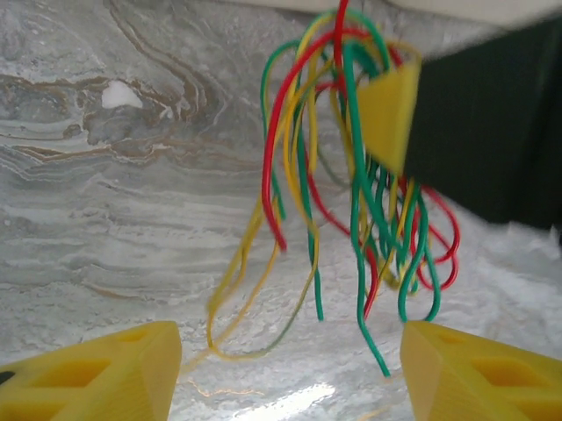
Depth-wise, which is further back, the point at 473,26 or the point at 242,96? Between the point at 473,26 and the point at 242,96, the one lying at greater depth is the point at 473,26.
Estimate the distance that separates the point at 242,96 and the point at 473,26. The 3D distance between the point at 242,96 and the point at 473,26 comes to 11.2 inches.
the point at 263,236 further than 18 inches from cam No
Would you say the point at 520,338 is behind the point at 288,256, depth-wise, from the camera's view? Yes
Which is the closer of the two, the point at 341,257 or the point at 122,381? Between the point at 122,381 and the point at 341,257, the nearer to the camera turns out to be the point at 122,381.
